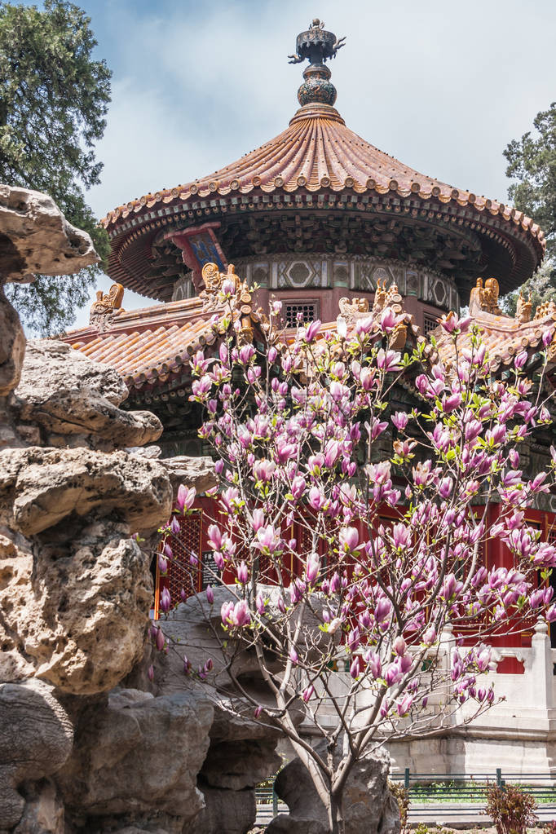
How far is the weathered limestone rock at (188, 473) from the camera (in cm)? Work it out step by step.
Edge pixels: (162, 464), (214, 464)
True span: about 35.3 cm
Span in pixels = 214 - 162 = 52 px
Focal length: about 1010 px
Distance = focal length * true span / span in pixels = 1010 * 35.3 / 52 = 685.6 cm
